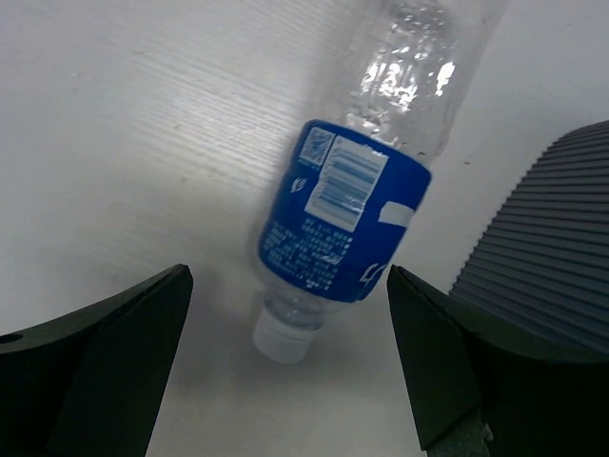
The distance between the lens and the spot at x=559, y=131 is nine inches.
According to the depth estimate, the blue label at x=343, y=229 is six inches from the camera.
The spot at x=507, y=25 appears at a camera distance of eight inches.
